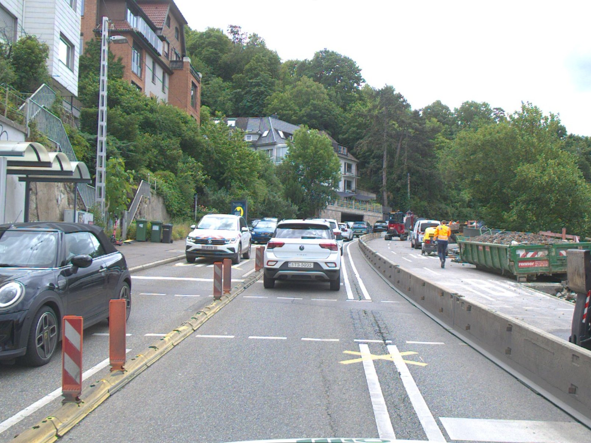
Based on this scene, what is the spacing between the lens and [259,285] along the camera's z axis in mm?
14332

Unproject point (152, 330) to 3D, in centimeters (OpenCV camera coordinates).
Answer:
(-198, 144, 835)

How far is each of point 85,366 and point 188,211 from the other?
36891 millimetres

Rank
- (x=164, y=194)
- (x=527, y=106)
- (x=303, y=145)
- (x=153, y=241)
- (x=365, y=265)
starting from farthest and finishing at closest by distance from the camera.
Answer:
(x=303, y=145) > (x=527, y=106) > (x=164, y=194) > (x=153, y=241) > (x=365, y=265)

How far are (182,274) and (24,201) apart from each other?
5258 millimetres

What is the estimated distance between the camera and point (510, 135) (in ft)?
130

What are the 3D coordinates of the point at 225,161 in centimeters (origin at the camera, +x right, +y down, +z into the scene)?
(-593, -486, 5084)

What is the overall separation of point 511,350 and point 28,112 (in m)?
20.4

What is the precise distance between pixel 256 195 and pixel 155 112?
13.2m

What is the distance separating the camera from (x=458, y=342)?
7.87 metres

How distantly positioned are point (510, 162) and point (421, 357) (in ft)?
119

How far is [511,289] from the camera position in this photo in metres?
14.8

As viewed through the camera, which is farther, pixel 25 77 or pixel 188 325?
pixel 25 77

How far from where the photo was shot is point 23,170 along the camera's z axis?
15.6m

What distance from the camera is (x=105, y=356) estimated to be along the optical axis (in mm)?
6719

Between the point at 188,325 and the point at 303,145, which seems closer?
the point at 188,325

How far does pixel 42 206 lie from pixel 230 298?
10.3 m

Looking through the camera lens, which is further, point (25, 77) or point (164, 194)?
point (164, 194)

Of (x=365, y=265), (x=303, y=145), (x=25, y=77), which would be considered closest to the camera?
(x=365, y=265)

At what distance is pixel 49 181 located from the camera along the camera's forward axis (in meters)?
17.1

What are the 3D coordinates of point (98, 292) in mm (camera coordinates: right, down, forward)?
(-2513, 865, 7693)

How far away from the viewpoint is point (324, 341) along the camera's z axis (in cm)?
775

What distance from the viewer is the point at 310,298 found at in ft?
40.3
